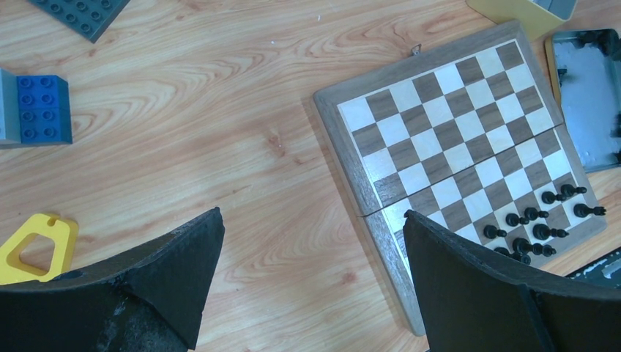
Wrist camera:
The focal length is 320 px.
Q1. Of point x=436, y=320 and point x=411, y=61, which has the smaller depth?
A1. point x=436, y=320

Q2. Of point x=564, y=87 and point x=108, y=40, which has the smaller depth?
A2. point x=108, y=40

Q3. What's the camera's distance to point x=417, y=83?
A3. 0.362m

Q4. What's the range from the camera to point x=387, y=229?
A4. 0.341m

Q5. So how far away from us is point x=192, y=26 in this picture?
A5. 0.345m

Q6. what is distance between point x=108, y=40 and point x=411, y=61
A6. 0.331m

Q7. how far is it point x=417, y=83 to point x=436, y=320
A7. 0.307m

